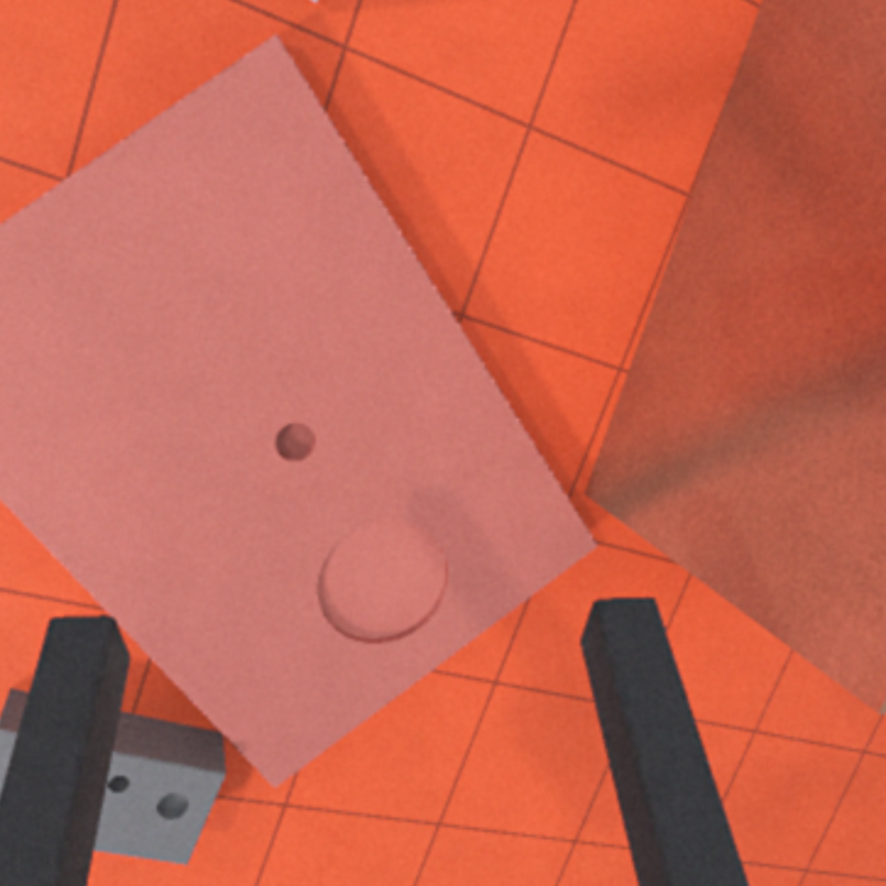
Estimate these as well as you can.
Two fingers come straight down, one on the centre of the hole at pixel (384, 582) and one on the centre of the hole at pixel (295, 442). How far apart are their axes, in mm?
52

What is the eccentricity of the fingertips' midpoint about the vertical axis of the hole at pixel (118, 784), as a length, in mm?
112

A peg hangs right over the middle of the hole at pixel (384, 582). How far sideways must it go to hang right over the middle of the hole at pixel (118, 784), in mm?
92

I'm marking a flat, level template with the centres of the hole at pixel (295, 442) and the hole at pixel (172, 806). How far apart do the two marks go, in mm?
111

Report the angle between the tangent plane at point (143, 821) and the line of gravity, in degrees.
89

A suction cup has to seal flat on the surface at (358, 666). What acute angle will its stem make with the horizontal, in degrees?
90

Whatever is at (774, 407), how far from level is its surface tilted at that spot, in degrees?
90

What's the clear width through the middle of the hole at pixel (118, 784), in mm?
6

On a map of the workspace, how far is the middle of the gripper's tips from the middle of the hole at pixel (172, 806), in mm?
116

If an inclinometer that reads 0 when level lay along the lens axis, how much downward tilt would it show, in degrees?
65

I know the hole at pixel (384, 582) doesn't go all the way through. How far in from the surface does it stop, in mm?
3

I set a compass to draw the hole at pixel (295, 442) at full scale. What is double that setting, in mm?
11

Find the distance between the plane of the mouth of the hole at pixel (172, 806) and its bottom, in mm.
4

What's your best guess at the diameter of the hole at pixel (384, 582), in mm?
40

